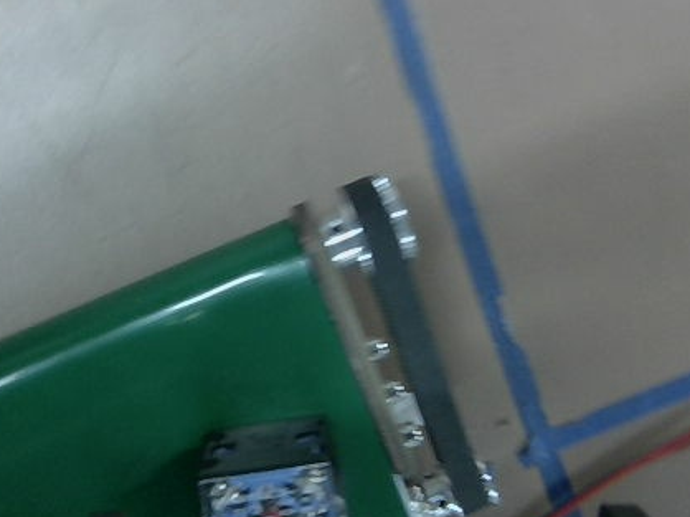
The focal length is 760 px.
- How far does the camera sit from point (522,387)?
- 0.318 m, roughly.
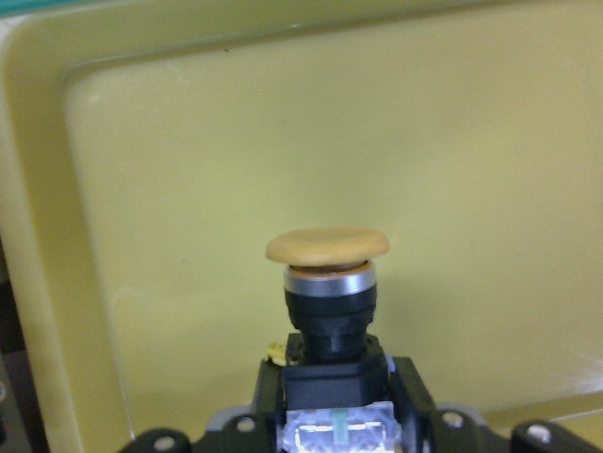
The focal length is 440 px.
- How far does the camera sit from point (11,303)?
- 0.179 m, roughly.
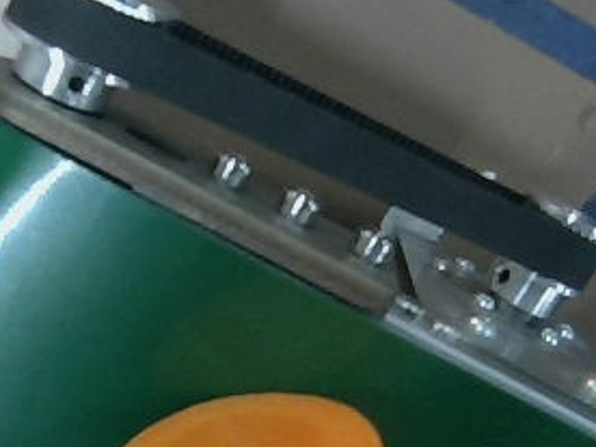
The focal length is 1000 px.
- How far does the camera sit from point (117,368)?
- 0.182 m, roughly.
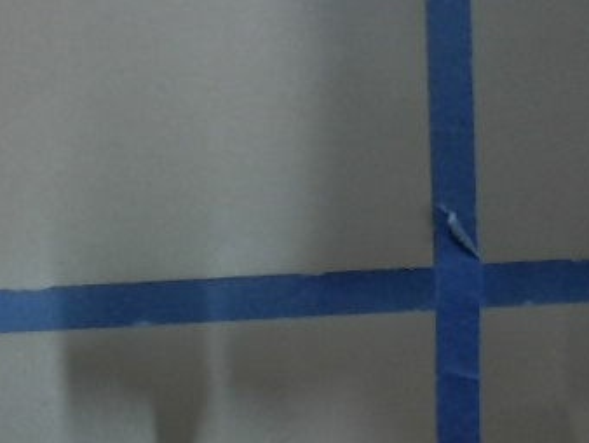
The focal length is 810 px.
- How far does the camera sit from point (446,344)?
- 0.183 m, roughly.
